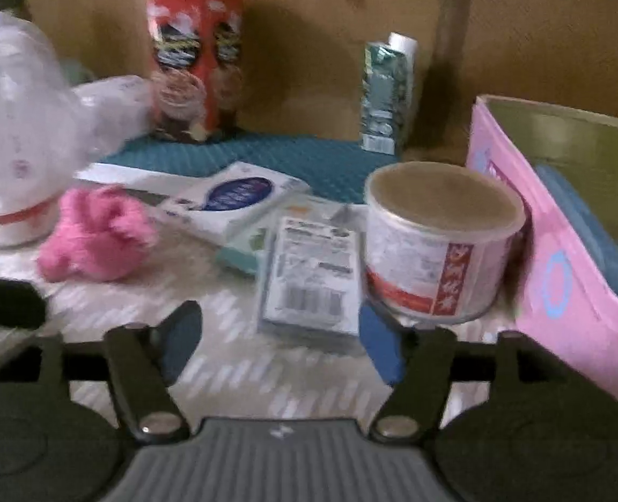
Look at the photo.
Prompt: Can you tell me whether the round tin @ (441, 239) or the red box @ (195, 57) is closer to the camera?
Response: The round tin.

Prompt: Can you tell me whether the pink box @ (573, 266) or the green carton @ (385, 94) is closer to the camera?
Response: The pink box.

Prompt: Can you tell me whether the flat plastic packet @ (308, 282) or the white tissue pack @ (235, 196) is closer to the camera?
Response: The flat plastic packet.

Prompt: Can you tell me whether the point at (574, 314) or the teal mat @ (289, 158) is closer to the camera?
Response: The point at (574, 314).

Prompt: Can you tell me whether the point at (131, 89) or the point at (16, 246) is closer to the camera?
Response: The point at (16, 246).

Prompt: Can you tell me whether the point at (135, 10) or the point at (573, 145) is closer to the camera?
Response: The point at (573, 145).

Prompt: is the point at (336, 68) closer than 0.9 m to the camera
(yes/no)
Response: Yes.

